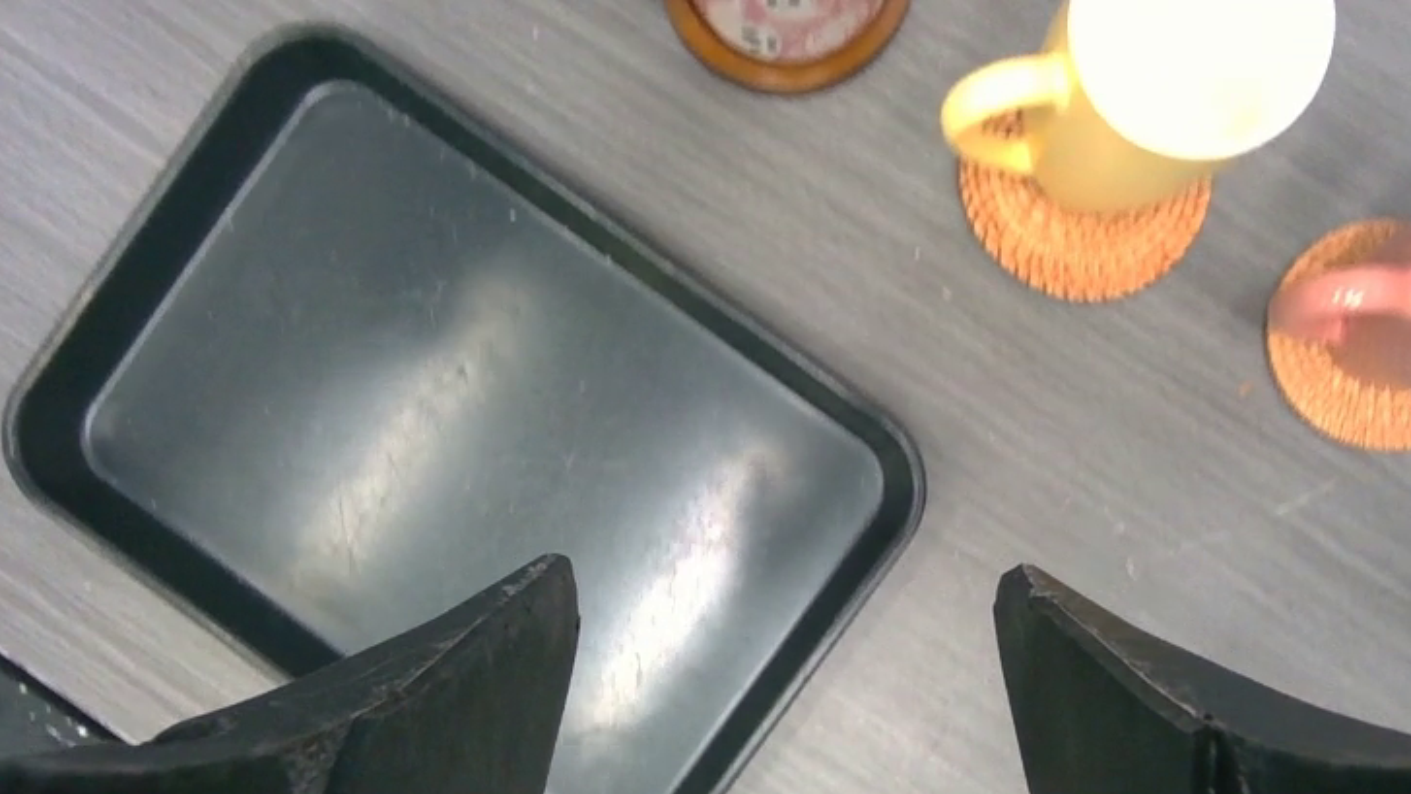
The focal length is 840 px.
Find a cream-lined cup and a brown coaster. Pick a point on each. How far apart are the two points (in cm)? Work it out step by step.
Cream-lined cup: at (1169, 82), depth ≈ 27.3 cm
Brown coaster: at (1082, 257), depth ≈ 35.7 cm
Offset in the image plane ≈ 3.6 cm
Depth offset = 35.7 − 27.3 = 8.4 cm
Distance = √(offset in the image plane² + depth offset²) = √(3.6² + 8.4²) = 9.1 cm
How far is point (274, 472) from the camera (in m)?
0.372
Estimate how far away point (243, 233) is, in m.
0.372
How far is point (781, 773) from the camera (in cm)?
36.9
